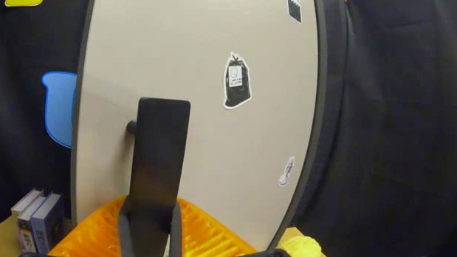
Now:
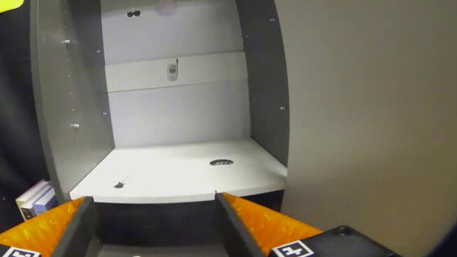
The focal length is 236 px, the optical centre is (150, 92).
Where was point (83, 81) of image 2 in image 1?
hidden
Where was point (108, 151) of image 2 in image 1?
hidden
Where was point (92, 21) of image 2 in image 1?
hidden
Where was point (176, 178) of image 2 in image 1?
hidden
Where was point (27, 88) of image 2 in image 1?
[27, 90]
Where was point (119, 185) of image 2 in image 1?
hidden
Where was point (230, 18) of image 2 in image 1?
hidden
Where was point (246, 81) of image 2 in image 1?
hidden
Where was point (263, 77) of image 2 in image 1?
hidden
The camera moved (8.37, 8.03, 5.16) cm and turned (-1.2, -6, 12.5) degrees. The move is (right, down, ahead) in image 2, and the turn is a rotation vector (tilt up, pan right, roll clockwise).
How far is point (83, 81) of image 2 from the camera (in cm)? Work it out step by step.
Match in image 1: hidden, so can't triangulate
Depth by eye: about 45.1 cm
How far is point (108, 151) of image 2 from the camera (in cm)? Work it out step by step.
Match in image 1: hidden, so can't triangulate
Depth by eye: about 55.1 cm
